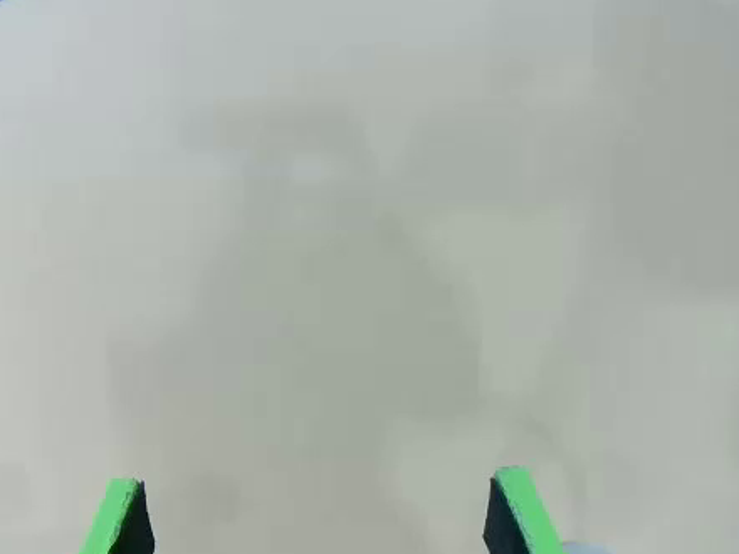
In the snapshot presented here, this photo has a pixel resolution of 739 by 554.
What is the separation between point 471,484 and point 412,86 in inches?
7.01

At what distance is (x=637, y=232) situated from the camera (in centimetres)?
25.8

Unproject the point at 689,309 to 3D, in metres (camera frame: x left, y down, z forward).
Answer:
(-0.146, 0.013, 0.251)

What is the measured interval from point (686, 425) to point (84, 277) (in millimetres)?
282

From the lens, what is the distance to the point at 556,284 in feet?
0.83

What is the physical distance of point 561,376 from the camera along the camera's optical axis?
0.25 m

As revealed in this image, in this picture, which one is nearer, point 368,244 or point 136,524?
point 136,524

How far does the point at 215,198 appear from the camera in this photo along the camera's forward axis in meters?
0.27

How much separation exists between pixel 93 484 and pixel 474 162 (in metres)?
0.22

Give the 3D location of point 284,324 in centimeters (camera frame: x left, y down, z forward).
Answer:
(3.6, 2.0, 25.4)

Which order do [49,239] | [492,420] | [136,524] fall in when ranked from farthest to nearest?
[49,239] → [492,420] → [136,524]

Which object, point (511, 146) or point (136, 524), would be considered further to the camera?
point (511, 146)

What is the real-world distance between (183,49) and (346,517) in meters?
0.23

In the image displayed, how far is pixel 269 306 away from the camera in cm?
25.6

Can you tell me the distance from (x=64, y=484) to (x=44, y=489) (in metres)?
0.01

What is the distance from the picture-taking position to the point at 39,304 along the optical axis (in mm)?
259

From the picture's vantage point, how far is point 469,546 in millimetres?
234

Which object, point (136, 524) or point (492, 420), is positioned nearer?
point (136, 524)

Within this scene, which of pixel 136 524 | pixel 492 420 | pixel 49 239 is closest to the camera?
pixel 136 524

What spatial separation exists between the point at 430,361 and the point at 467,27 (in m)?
0.16

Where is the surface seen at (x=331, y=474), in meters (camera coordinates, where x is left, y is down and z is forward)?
(0.015, 0.081, 0.242)

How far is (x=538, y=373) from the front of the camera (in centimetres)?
24.8

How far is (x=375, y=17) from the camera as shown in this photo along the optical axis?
0.28 meters
